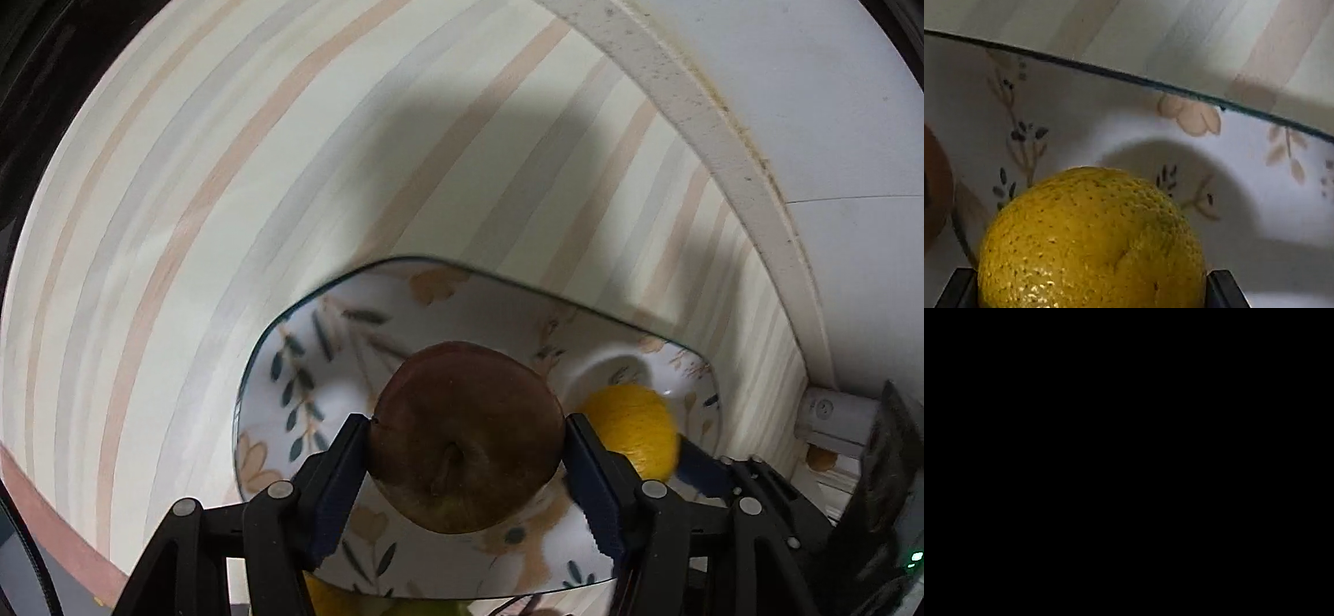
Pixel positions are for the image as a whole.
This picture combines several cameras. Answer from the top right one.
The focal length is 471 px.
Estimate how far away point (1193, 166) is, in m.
0.14
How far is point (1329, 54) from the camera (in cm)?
14.2
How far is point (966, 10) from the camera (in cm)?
17.9
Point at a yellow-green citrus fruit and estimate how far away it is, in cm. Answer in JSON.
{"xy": [1091, 278], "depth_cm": 9.3}
